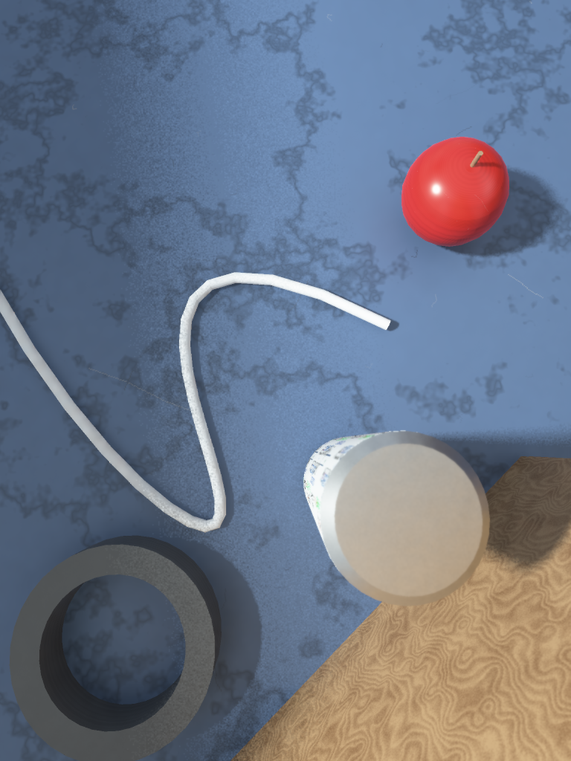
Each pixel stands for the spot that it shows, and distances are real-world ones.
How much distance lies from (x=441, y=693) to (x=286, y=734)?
10.4cm

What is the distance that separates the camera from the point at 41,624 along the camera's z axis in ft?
0.770

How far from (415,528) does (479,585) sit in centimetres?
9.0

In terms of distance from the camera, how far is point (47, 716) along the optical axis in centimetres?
22.9

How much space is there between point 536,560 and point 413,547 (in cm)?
8.2

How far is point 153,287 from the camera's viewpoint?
0.286 m

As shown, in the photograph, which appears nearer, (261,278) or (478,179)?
(478,179)

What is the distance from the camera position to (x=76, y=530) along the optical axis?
26.5 cm

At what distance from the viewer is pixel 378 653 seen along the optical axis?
0.218 meters

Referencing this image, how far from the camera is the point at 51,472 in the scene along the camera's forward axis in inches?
10.60

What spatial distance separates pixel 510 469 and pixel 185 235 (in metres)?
0.249

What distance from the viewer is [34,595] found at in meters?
0.237

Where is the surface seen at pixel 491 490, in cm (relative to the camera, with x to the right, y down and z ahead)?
(12.2, 6.5, 26.6)

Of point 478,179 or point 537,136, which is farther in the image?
point 537,136

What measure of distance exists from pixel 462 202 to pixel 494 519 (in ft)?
0.555

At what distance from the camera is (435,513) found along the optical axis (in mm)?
136

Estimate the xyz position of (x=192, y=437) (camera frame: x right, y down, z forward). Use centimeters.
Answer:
(-5.6, 3.5, 27.2)

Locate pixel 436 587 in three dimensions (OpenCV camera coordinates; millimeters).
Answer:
(45, 62, 133)

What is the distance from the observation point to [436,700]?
16.2 centimetres

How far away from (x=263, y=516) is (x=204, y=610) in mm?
58
